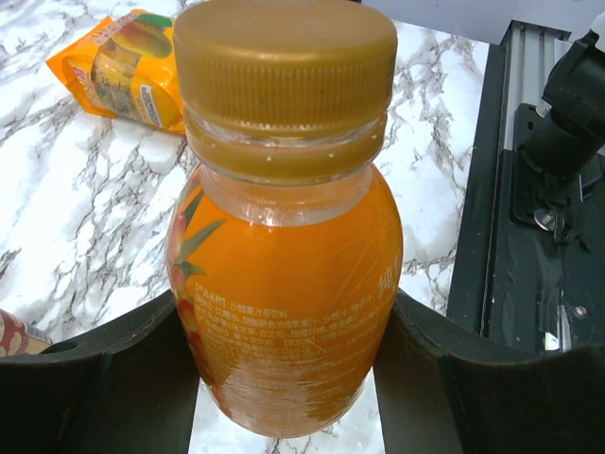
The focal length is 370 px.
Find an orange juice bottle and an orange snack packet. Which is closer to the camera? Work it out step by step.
Orange juice bottle: at (285, 246), depth ≈ 7.1 cm
Orange snack packet: at (118, 70), depth ≈ 37.2 cm
Compare the depths: 7.1 < 37.2
Closer: orange juice bottle
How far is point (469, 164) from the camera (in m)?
0.424
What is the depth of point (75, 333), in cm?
29.4
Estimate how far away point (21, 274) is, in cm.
31.8
